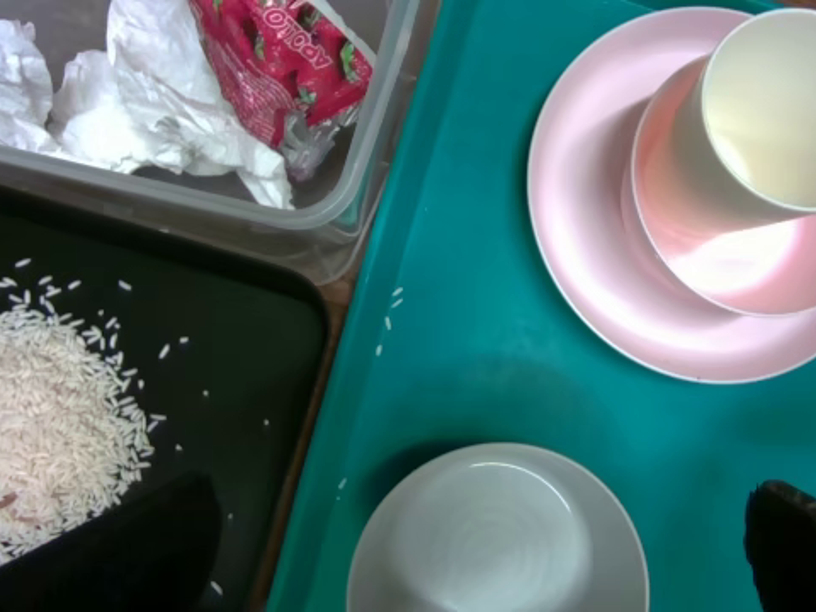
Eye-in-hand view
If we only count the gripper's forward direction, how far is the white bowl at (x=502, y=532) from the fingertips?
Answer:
about 11.6 centimetres
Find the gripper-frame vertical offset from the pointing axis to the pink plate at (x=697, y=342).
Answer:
down: 6.4 centimetres
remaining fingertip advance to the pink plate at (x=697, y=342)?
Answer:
about 16.7 centimetres
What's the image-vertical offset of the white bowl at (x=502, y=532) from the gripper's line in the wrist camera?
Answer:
down: 13.9 centimetres
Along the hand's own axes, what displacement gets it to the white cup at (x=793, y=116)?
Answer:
right: 12.6 centimetres, up: 4.3 centimetres and forward: 16.6 centimetres
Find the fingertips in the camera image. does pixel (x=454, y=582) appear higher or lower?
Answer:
lower
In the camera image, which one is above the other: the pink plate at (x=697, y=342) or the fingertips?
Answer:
the pink plate at (x=697, y=342)
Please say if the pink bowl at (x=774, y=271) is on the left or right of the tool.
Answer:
right
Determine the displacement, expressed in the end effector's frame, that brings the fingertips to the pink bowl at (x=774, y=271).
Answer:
right: 14.6 centimetres, down: 3.5 centimetres and forward: 18.9 centimetres
